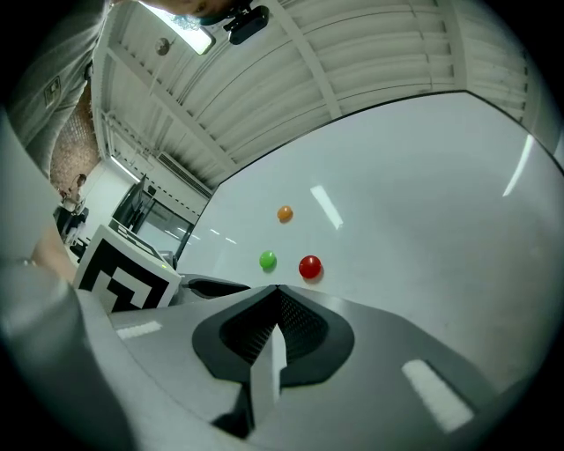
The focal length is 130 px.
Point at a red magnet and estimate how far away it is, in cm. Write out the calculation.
Location: (310, 268)
Opposite edges: (310, 255), (310, 280)
Apparent span = 280 - 255 = 25 px
Real span ≈ 3.1 cm
Depth = focal length * real span / apparent span = 130 * 3.1 / 25 = 16.1 cm
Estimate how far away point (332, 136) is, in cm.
31.2
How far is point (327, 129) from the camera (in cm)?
35.1
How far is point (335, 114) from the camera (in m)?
1.008
